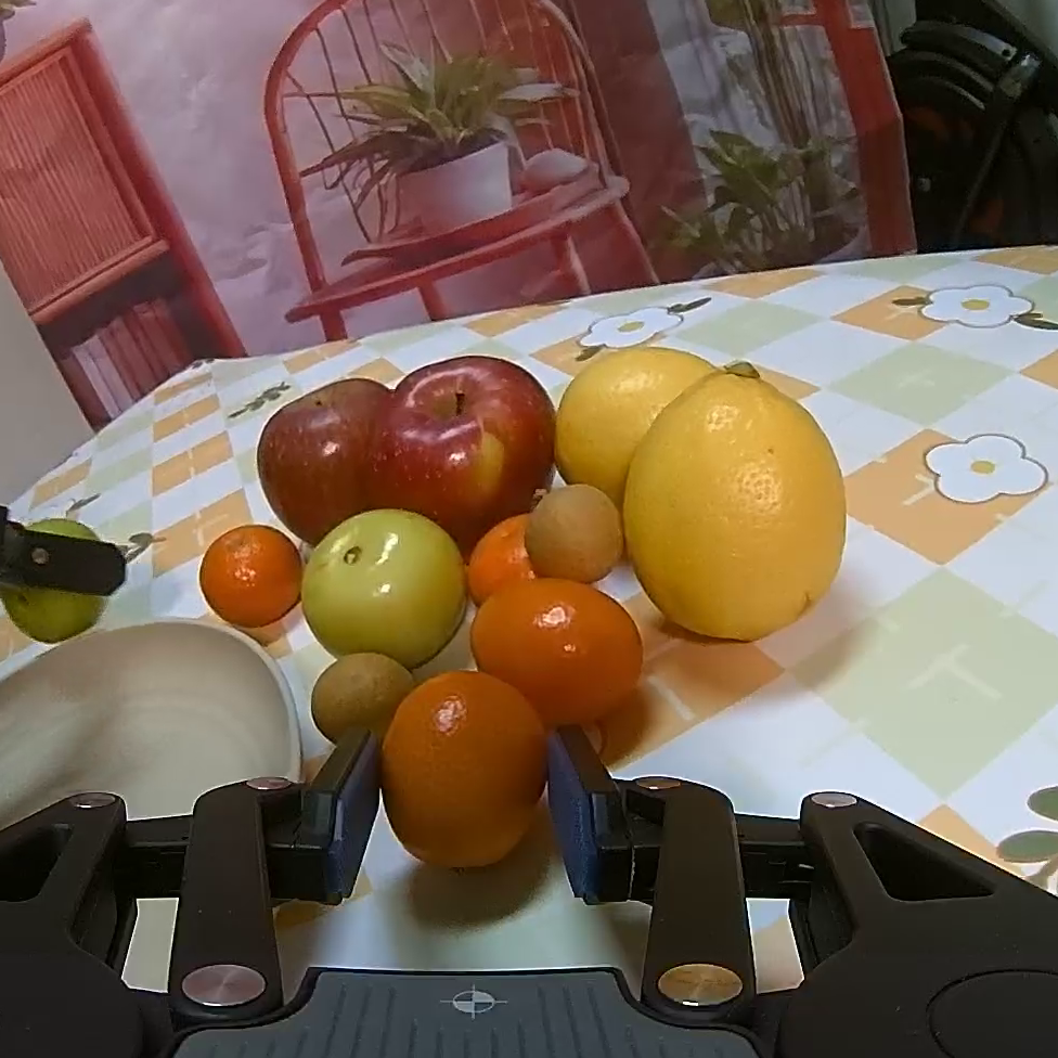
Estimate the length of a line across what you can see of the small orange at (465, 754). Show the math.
True span: about 3.5 cm
Endpoints: (465, 671), (465, 869)
Span in pixels = 869 - 671 = 198 px
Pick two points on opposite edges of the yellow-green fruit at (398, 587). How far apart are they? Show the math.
True span: about 4.6 cm
Endpoints: (302, 572), (466, 599)
Span in pixels = sqrt((466 - 302)^2 + (599 - 572)^2) = 166 px
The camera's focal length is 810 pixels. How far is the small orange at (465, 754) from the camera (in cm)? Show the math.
Depth = focal length * true span / span in pixels = 810 * 3.5 / 198 = 14.3 cm
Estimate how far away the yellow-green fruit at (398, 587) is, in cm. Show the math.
Depth = focal length * true span / span in pixels = 810 * 4.6 / 166 = 22.4 cm
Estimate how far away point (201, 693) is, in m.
0.236
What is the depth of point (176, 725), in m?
0.235
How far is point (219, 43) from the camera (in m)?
0.726
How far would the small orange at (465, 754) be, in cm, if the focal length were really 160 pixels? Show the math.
Depth = focal length * true span / span in pixels = 160 * 3.5 / 198 = 2.8 cm
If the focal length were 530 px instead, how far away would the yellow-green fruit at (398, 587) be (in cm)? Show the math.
Depth = focal length * true span / span in pixels = 530 * 4.6 / 166 = 14.7 cm
